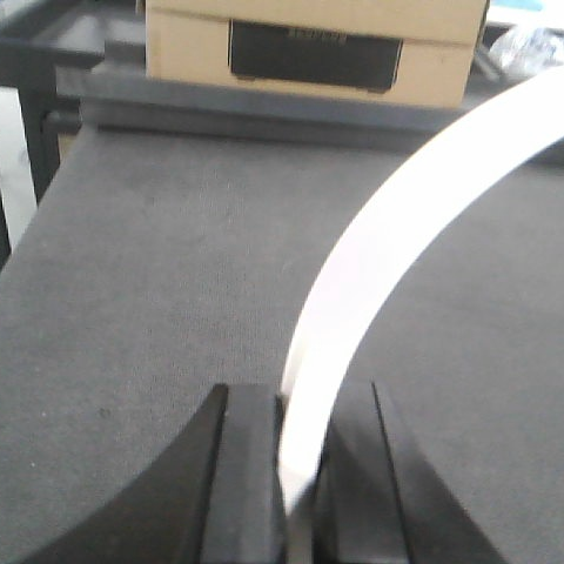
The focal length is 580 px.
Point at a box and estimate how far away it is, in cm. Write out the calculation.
Pixel: (389, 52)
Endpoints: (148, 53), (472, 53)
Size in the image = 472 - 148 = 324 px
True size ~ 46.5 cm
Depth = focal length * true size / size in the image = 580 * 46.5 / 324 = 83.2 cm
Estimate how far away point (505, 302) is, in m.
0.64
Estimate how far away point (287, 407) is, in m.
0.10
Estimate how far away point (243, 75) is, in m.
0.84
